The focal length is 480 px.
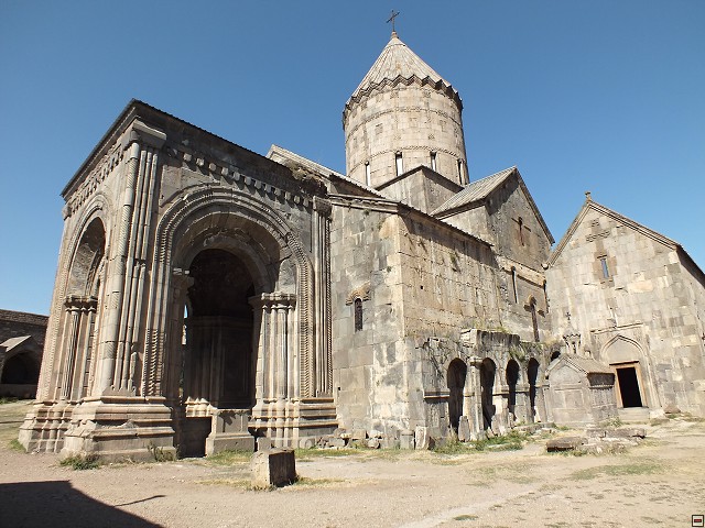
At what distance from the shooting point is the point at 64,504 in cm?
545

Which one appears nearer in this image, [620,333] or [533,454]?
[533,454]

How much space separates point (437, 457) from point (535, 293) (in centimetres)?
1110

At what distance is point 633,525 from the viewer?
167 inches

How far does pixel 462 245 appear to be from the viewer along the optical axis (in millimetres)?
14875

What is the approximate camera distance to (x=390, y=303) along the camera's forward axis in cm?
1196

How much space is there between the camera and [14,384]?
25156mm

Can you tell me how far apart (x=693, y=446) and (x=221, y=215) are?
11.5m

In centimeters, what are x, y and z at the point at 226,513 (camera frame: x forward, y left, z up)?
(495, 131, -259)

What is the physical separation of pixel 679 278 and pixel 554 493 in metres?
13.5

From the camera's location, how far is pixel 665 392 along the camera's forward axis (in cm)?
1556

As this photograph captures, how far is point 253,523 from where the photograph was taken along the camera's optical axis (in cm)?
457

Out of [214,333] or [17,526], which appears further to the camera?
[214,333]

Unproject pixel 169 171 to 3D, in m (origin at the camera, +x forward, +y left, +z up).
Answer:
(11.05, 4.25, 2.15)

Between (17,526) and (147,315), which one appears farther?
(147,315)

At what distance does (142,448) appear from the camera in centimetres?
895

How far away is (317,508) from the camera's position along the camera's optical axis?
5.07 meters

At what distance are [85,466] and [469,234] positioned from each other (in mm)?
11780

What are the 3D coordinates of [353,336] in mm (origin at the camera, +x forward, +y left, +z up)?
(12672, -15, -1915)

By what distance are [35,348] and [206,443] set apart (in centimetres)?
2103

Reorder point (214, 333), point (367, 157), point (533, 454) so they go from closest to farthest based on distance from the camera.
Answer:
point (533, 454) → point (214, 333) → point (367, 157)

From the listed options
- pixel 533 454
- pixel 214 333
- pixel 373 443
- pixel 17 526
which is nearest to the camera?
pixel 17 526

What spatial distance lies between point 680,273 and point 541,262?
16.4 ft
